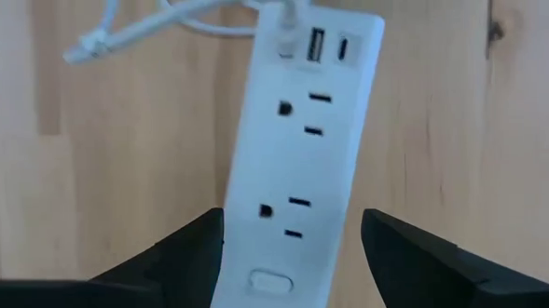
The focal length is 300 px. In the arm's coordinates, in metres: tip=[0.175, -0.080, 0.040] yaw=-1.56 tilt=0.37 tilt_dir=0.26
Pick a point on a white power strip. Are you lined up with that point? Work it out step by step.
White power strip: at (294, 159)
Where the gripper would land: (286, 222)
Offset right in the picture ≈ 0.003 m
Offset up in the picture ≈ 0.023 m
Picture right, in the arm's axes = (cos(yaw), sin(yaw)) = (cos(-1.56), sin(-1.56)) = (0.011, -1.000)
Picture up, in the arm's axes = (-sin(yaw), cos(yaw)) = (1.000, 0.011)
Move = offset right × picture right + offset up × picture up = 0.003 × (0.011, -1.000) + 0.023 × (1.000, 0.011) = (0.023, -0.003) m
Goal = tip + move = (0.175, -0.080) + (0.023, -0.003) = (0.198, -0.083) m
Distance to move = √(0.023² + (-0.003)²) = 0.023 m
Lined up (within 0.02 m)? 0.023 ≥ 0.02, so no
